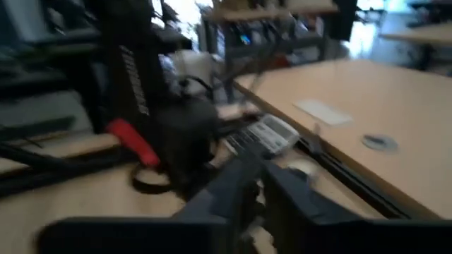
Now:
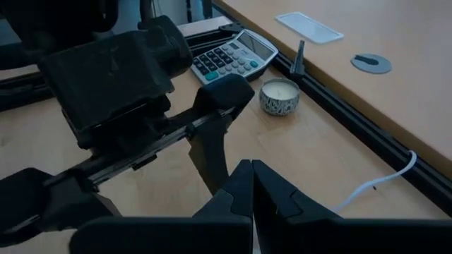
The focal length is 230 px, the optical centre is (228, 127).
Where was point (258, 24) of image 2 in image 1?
[278, 108]
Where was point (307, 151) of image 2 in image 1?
hidden
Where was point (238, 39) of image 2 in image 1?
[263, 122]
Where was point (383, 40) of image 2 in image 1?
[388, 122]
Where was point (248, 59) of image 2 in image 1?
[273, 139]
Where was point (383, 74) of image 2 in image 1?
[391, 152]
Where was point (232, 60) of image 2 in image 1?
[259, 139]
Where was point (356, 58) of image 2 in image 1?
[365, 137]
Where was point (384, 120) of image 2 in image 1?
[396, 192]
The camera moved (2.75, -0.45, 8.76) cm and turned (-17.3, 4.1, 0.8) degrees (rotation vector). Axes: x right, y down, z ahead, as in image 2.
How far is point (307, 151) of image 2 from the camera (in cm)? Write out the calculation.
Same point in image 1: hidden, so can't triangulate
Depth: about 31.6 cm
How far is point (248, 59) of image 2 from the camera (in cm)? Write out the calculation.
Same point in image 1: (273, 139)
Lens distortion: small
Without the rotation = (273, 139) rotated by (17.3, -4.1, -0.8) degrees = (257, 68)
Shift in x = 257 - 248 = 9 px, too small to triangulate
Depth: about 43.1 cm
